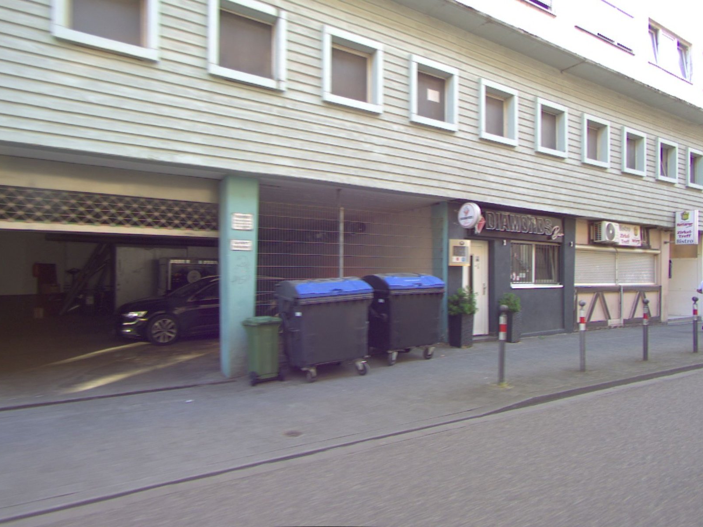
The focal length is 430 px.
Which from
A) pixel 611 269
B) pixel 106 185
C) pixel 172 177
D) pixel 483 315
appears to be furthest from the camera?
pixel 611 269

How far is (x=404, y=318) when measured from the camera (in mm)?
7223

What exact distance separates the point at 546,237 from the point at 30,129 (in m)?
10.9

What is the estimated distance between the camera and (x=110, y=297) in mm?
15180

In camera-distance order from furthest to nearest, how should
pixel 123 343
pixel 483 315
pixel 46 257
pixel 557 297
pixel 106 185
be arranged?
1. pixel 46 257
2. pixel 557 297
3. pixel 483 315
4. pixel 123 343
5. pixel 106 185

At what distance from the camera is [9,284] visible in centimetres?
1337

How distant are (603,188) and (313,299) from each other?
31.6ft

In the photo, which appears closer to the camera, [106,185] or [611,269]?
[106,185]

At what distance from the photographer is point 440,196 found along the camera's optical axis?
906 cm

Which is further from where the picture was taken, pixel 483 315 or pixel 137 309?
pixel 483 315

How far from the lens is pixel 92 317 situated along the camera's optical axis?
42.6ft

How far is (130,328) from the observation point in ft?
30.0

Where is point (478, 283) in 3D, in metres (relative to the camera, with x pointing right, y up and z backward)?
(2.88, -0.45, -10.00)

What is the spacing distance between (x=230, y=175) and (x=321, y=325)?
2.59 metres

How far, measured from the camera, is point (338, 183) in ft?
24.9

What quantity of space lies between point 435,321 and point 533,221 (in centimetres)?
459

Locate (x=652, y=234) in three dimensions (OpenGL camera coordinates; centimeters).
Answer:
(943, 88, -1412)

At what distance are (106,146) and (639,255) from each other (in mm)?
14726

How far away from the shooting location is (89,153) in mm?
5648

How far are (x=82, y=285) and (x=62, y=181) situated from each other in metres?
10.2

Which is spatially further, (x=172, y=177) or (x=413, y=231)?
(x=413, y=231)

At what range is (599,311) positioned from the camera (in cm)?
1247

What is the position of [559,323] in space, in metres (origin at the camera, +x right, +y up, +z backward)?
(5.35, -1.47, -11.42)
